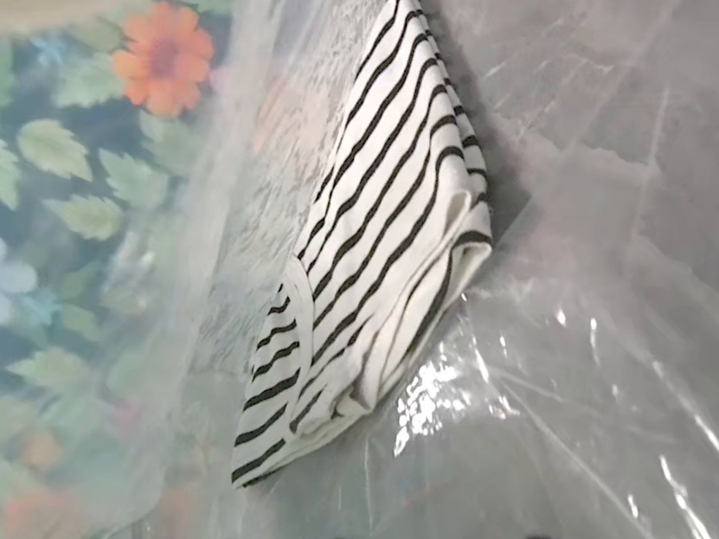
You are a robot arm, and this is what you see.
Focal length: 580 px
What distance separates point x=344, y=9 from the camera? It's roughly 14.0 in from the lens.
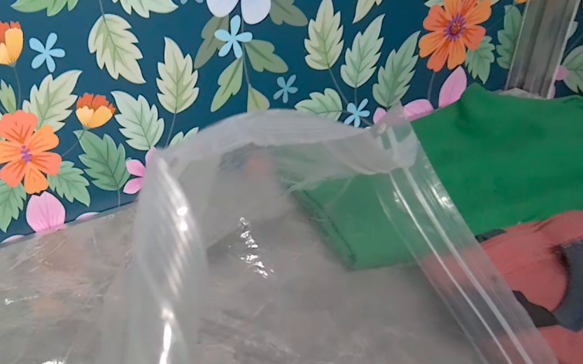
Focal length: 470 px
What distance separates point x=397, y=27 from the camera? It's roughly 22.2 in from the lens.
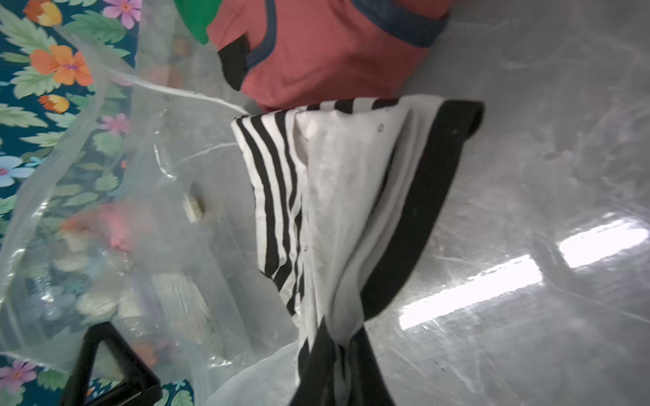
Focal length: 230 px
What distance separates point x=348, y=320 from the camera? It's roughly 3.0 in from the lens.
